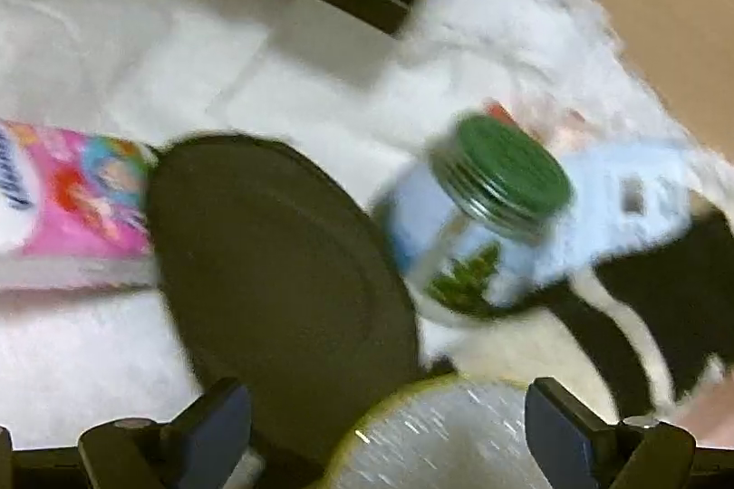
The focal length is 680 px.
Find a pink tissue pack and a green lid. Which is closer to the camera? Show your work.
Pink tissue pack: at (33, 206), depth ~ 18.4 cm
Green lid: at (521, 174), depth ~ 28.9 cm
Compare the depths: 18.4 < 28.9
Closer: pink tissue pack
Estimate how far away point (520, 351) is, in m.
0.26
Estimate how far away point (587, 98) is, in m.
0.43
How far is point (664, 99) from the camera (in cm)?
49.7
